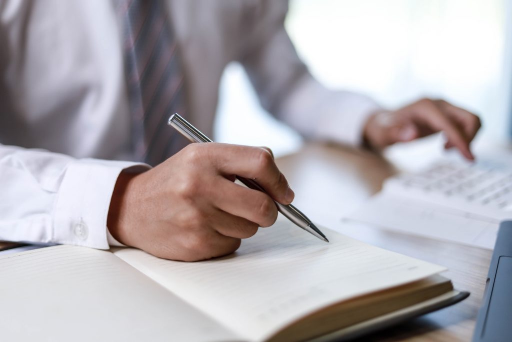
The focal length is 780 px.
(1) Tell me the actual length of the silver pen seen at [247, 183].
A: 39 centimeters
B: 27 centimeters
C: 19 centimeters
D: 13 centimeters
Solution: D
